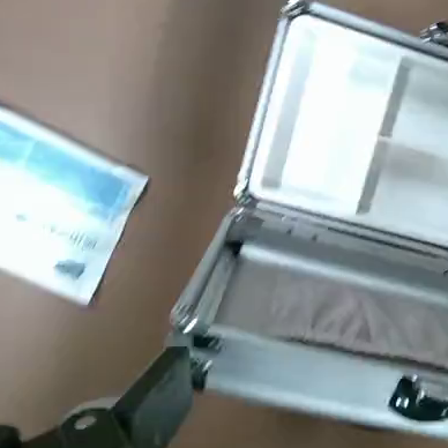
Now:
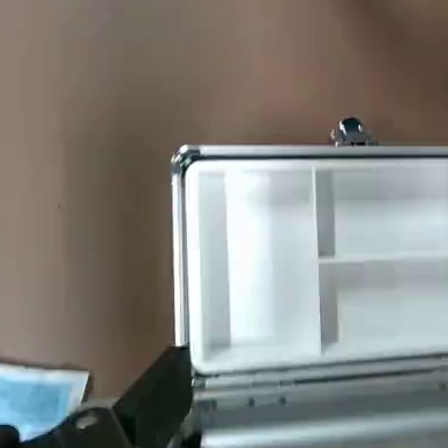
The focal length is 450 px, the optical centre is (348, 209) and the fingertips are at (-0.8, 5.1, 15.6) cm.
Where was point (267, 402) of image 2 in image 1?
[302, 235]
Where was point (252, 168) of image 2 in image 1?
[350, 36]
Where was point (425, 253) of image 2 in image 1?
out of view
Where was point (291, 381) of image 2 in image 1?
[325, 226]
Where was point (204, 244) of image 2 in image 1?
[287, 93]
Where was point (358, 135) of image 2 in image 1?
[445, 39]
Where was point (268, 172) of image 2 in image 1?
[360, 46]
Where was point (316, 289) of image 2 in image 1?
[367, 161]
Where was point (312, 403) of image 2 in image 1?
[338, 248]
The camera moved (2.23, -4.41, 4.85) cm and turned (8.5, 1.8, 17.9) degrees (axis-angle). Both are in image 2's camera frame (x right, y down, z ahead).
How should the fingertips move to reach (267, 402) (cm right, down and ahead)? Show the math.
In image 1: (302, 235)
Lens distortion: small
Corrected for the turn = (302, 235) rotated by (-8.5, -1.8, -17.9) degrees = (308, 318)
Shift in y = 318 − 402 = -84 px
Pixels from centre = 318 − 209 = 109 px
Depth = (focal length × move down − pixels from centre × move ahead) / shift = (450 × (-4.41) − 109 × 4.85) / (-84) = (-1984.5 − 528.65) / (-84) = -2513.15 / (-84) = 29.9 cm
Right of the camera = (x − centre x) × depth / focal length = (267 − 348) × 29.9 / 450 = -5.4 cm
Down from the camera = (y − centre y) × depth / focal length = (402 − 209) × 29.9 / 450 = 12.8 cm
Offset = (right, down, depth) − fingertips = (-5.4, 12.8, 29.9) − (-0.8, 5.1, 15.6) = (-4.6, 7.7, 14.3) cm
Would closing now pinch that exact spot? no
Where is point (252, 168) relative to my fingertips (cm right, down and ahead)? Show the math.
In image 1: (350, 36)
Lens distortion: small
Corrected for the turn = (350, 36) rotated by (-8.5, -1.8, -17.9) degrees = (295, 117)
Shift in y = 117 − 168 = -51 px
Pixels from centre = 117 − 209 = -92 px
Depth = (focal length × move down − pixels from centre × move ahead) / shift = (450 × (-4.41) − (-92) × 4.85) / (-51) = (-1984.5 − (-446.2)) / (-51) = -1538.3 / (-51) = 30.2 cm
Right of the camera = (x − centre x) × depth / focal length = (252 − 348) × 30.2 / 450 = -6.4 cm
Down from the camera = (y − centre y) × depth / focal length = (168 − 209) × 30.2 / 450 = -2.8 cm
Offset = (right, down, depth) − fingertips = (-6.4, -2.8, 30.2) − (-0.8, 5.1, 15.6) = (-5.6, -7.9, 14.6) cm
Would closing now pinch that exact spot? no
